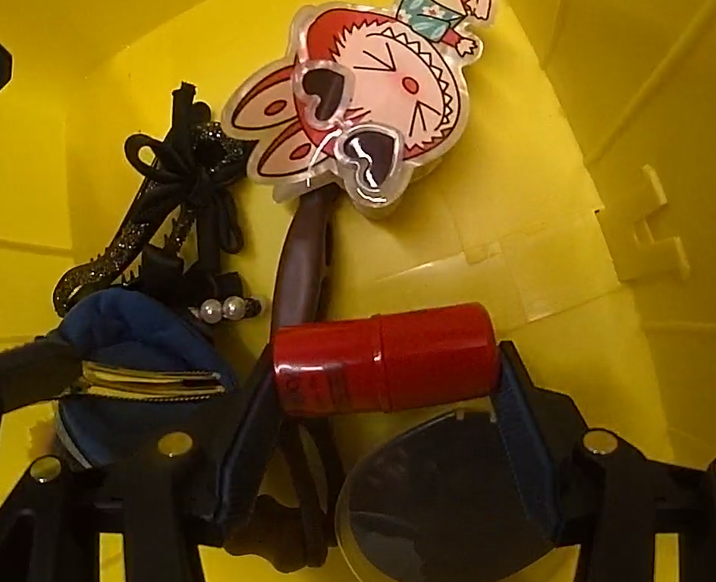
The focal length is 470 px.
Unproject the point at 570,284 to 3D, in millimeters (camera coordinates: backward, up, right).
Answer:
(-141, 1, 69)

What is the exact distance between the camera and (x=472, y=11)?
0.399ft

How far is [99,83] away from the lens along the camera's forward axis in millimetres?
194

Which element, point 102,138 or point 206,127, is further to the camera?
point 102,138

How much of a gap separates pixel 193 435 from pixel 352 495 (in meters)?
0.065

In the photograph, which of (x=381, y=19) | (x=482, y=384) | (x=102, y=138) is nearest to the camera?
(x=482, y=384)

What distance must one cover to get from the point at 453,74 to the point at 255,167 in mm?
63

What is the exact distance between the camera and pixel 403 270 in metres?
0.153

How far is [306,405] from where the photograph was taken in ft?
0.353

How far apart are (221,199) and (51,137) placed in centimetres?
12.0

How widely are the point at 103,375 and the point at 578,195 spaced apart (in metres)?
0.155

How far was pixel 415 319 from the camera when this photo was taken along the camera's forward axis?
0.110m

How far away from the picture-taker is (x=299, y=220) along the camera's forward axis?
5.75 inches

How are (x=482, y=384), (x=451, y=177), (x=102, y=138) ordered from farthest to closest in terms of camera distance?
(x=102, y=138)
(x=451, y=177)
(x=482, y=384)

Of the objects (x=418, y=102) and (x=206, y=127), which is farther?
(x=206, y=127)

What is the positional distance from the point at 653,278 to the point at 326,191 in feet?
0.348

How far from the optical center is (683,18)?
5.7 cm

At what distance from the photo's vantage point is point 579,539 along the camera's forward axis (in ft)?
0.214

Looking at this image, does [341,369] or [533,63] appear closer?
[341,369]

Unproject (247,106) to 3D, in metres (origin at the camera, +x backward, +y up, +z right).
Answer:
(-0.114, 0.048, -0.030)

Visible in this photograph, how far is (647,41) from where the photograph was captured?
2.88 inches

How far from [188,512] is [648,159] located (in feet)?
0.414

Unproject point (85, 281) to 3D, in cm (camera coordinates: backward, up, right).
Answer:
(-16.0, 0.1, -10.7)
